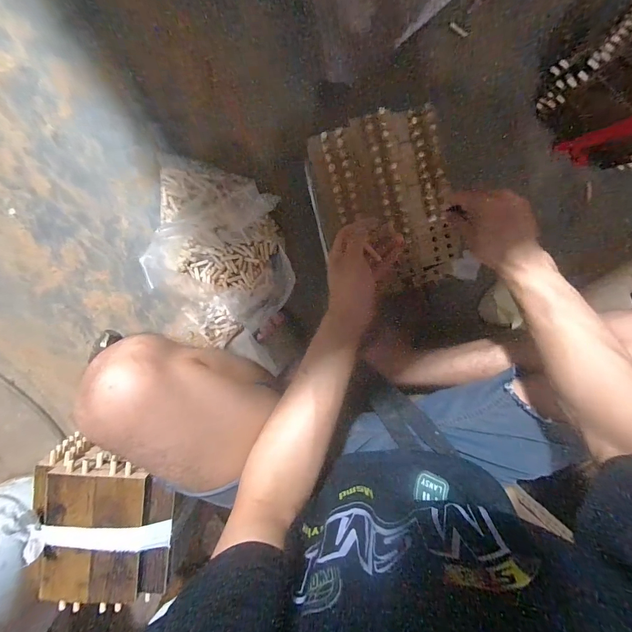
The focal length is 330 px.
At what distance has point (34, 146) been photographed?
2.154 feet

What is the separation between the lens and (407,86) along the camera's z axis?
2.132 feet

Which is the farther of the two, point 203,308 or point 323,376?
point 203,308

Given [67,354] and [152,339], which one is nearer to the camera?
[152,339]

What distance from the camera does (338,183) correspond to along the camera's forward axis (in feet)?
1.567

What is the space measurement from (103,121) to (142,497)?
71.9cm

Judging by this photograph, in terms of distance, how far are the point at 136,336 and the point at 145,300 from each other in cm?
39.0

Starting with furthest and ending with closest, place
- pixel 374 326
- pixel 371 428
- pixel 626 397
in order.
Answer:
pixel 374 326
pixel 371 428
pixel 626 397

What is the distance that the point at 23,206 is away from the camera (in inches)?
26.10

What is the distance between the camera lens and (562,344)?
1.142 feet

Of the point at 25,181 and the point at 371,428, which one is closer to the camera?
the point at 371,428

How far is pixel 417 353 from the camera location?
562 mm

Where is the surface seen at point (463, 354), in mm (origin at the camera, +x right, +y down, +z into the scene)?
(246, 64, 548)

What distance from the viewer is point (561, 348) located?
349 mm

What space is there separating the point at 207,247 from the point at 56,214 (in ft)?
1.001

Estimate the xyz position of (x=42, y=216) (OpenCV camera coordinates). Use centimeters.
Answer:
(-55.3, -20.1, 66.9)

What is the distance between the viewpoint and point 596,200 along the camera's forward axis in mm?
695

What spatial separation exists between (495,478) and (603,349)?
0.230 m

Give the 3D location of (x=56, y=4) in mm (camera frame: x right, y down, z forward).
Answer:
(-507, -610, 641)

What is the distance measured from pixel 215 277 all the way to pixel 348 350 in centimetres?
39.7

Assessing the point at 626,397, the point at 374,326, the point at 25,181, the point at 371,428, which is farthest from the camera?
the point at 25,181

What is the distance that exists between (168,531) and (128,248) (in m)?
0.526

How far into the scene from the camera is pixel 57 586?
0.471 meters
